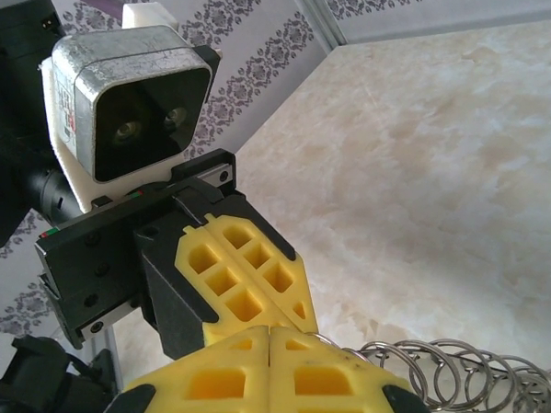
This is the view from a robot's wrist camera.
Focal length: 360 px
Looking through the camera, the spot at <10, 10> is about 144 mm away.
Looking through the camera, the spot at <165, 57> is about 107 mm away.
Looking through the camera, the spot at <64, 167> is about 132 mm away.
